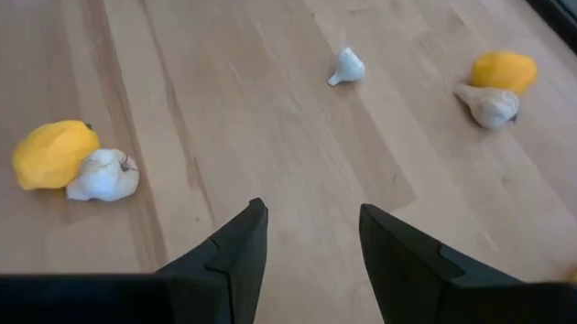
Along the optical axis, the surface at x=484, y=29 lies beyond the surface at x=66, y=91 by 7.6 cm.
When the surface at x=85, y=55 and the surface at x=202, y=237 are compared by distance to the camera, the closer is the surface at x=202, y=237.
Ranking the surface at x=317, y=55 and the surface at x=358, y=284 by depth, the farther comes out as the surface at x=317, y=55.
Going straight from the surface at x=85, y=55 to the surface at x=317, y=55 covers 26.1 cm.
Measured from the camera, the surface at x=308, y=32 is 36.1 cm away.
